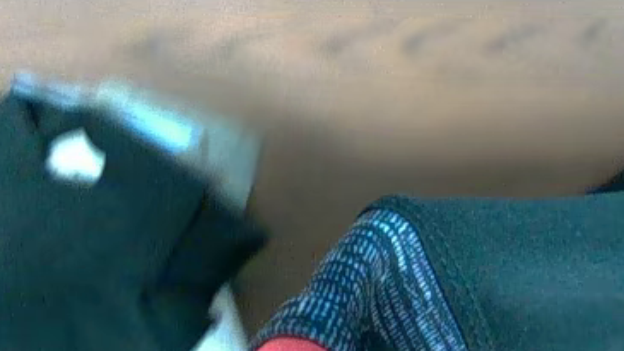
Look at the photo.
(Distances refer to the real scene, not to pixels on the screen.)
Question: Please give distance of pixel (x=120, y=69) from pixel (x=98, y=307).
Answer: About 31.6 centimetres

Question: Is the camera more than 80 centimetres away from pixel (x=595, y=84)?
Answer: No

Question: Say how far pixel (x=301, y=338) is from pixel (x=522, y=134).
Answer: About 55.9 centimetres

Question: What is the true 3D distance from pixel (x=515, y=146) to pixel (x=595, y=84)?
Answer: About 15.3 centimetres

Question: Which of pixel (x=120, y=69) and pixel (x=301, y=338) is the camera farther from?
Answer: Pixel (x=120, y=69)

Question: How far back from the lens is pixel (x=98, y=307)?
Answer: About 31.8 centimetres

